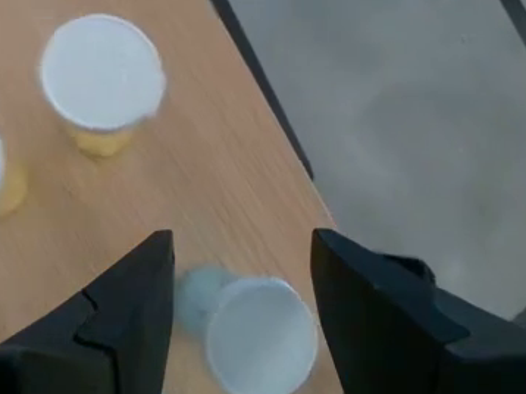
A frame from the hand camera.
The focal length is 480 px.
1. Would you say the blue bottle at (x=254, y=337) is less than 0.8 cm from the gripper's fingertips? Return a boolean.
false
